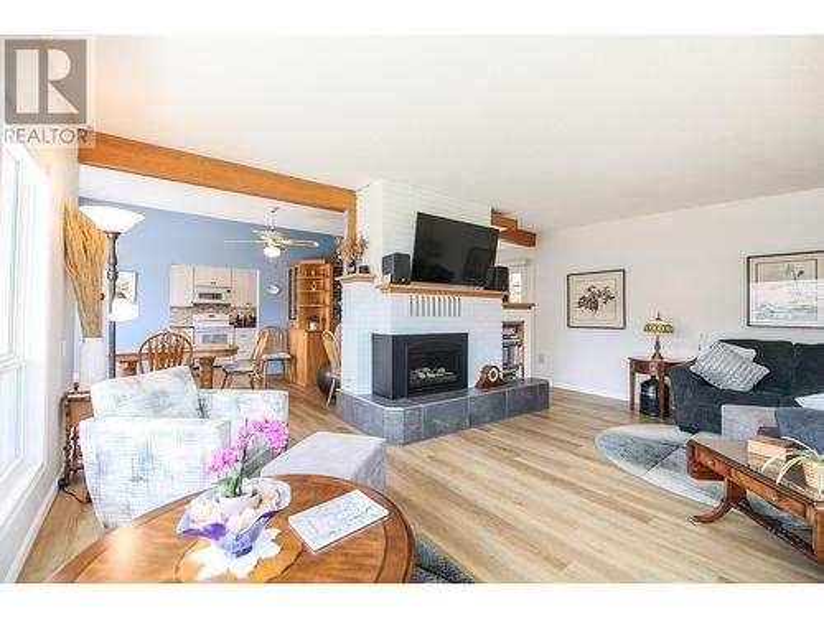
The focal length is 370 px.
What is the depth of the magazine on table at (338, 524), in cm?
116.8
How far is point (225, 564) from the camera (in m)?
0.96
